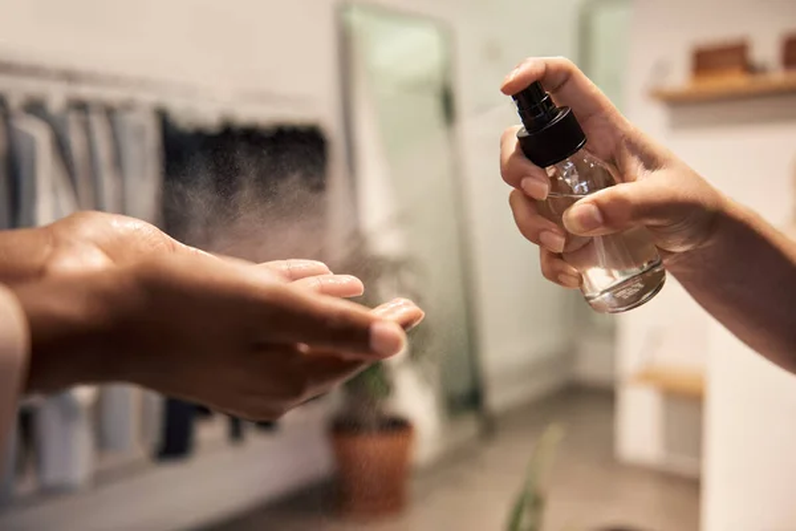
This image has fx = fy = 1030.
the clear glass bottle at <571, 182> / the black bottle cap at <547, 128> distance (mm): 41
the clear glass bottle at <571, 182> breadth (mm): 41
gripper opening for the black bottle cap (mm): 32
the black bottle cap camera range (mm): 551
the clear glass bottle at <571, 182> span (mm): 136
